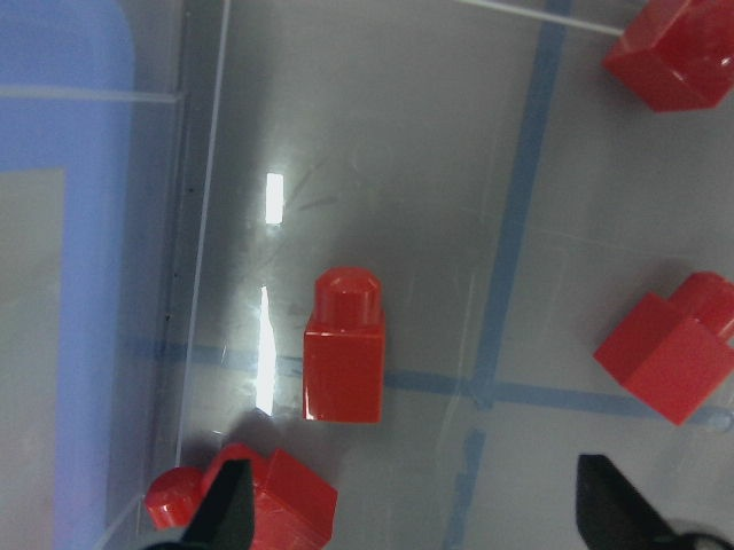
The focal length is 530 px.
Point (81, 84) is 5.7 cm above the table.
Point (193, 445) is 0.0 cm above the table.
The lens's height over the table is 22.2 cm.
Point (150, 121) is 1.6 cm above the table.
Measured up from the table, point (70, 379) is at 6.2 cm.
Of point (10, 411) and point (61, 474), point (61, 474) is lower.
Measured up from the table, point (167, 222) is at 0.0 cm.
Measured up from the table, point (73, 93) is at 6.1 cm.
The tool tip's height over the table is 8.5 cm.
